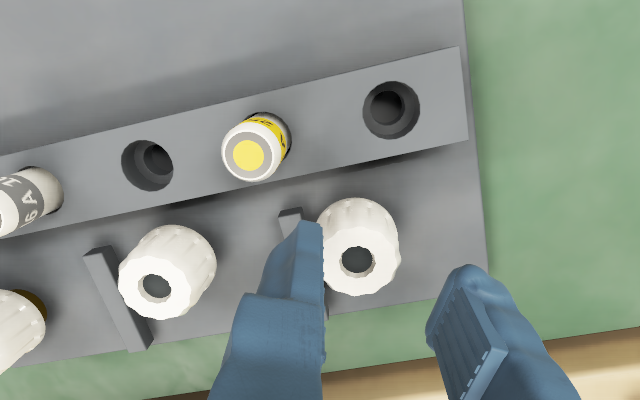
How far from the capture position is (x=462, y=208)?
0.19 metres

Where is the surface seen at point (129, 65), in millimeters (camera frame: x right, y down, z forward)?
(-88, -62, 174)

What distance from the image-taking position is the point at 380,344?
233 mm

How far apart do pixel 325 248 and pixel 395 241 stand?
3.0 centimetres

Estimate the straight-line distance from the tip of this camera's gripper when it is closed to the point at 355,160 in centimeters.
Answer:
4.7

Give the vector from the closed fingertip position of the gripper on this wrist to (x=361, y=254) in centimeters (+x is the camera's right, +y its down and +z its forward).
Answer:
(2.0, 0.0, 1.4)

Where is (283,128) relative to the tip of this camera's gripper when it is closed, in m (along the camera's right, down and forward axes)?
(-0.013, -0.053, 0.006)

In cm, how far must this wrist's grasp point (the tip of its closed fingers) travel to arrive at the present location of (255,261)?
6.7

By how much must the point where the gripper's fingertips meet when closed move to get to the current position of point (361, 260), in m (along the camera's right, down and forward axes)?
(0.020, 0.003, 0.015)

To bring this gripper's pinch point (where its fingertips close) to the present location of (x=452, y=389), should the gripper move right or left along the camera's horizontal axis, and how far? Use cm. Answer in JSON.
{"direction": "right", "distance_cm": 4.3}

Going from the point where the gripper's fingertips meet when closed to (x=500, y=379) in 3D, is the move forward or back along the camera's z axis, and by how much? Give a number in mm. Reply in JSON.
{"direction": "back", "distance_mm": 46}

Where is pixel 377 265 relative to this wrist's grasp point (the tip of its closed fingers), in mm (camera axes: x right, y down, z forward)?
(27, 4, 13)

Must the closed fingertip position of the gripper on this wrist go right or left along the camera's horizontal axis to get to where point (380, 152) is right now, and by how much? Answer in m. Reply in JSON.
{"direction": "right", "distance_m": 0.028}

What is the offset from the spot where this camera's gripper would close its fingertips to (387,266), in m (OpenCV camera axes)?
(0.031, 0.005, 0.013)

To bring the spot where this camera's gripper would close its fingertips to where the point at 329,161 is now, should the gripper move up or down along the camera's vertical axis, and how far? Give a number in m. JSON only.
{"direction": "up", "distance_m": 0.041}

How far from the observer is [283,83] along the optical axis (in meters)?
0.17

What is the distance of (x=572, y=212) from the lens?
19.9 cm

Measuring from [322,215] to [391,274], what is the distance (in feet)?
0.14

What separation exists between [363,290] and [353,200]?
0.04 m

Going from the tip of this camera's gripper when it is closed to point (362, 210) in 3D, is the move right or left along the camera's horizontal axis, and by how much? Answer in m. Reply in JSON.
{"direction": "right", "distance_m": 0.021}
